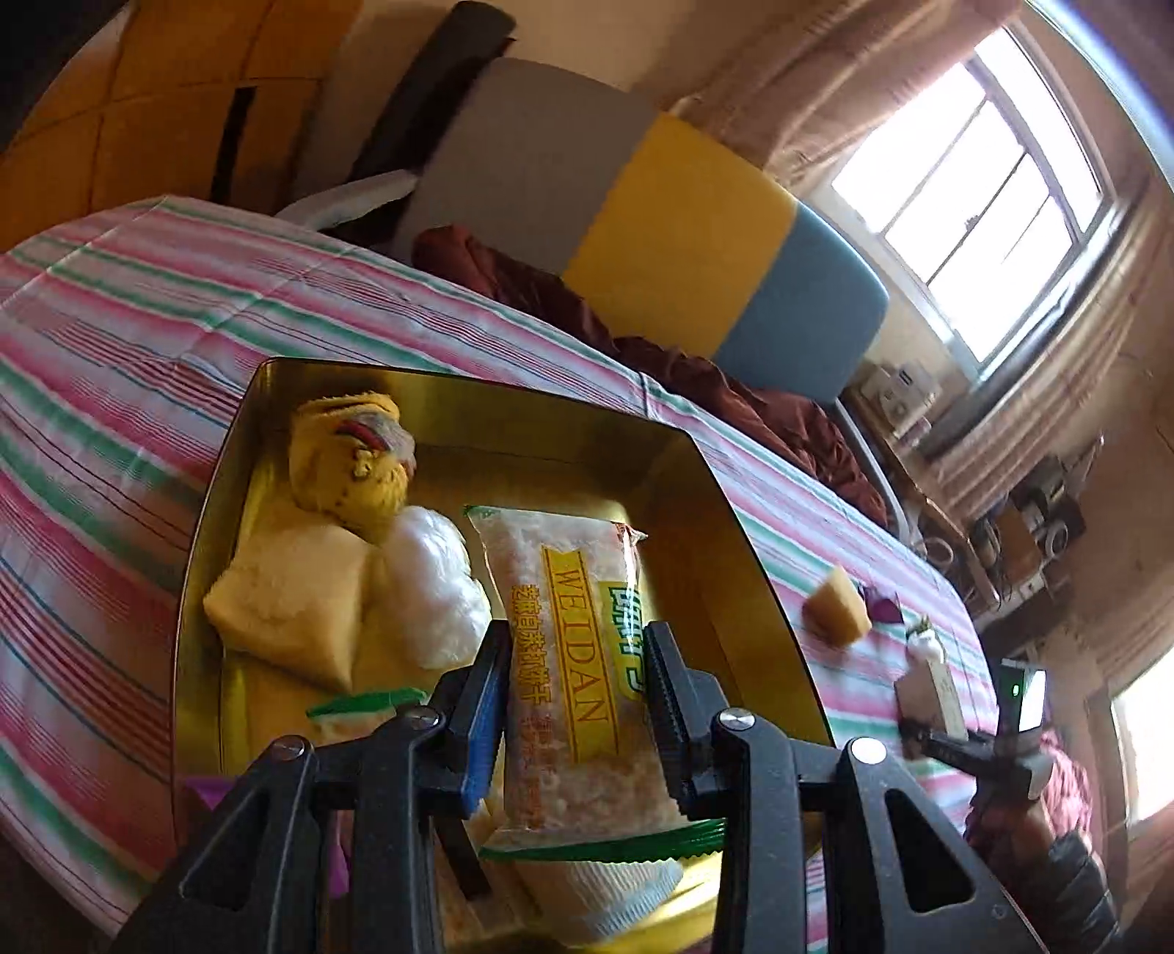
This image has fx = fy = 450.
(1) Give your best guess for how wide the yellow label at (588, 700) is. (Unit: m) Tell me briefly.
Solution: To grasp the yellow label at (588, 700), the gripper must open about 0.011 metres.
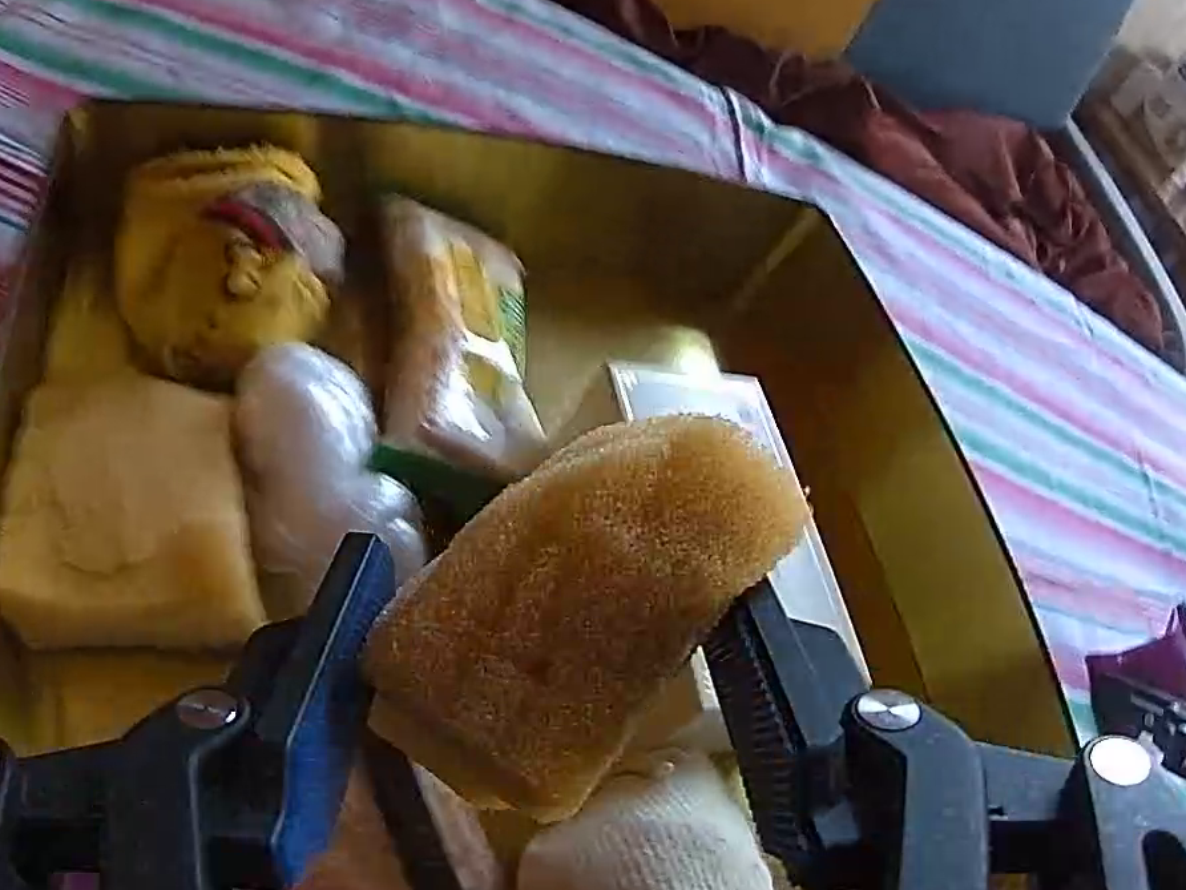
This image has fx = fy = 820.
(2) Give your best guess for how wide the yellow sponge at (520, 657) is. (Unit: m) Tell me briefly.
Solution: To grasp the yellow sponge at (520, 657), the gripper must open about 0.031 metres.
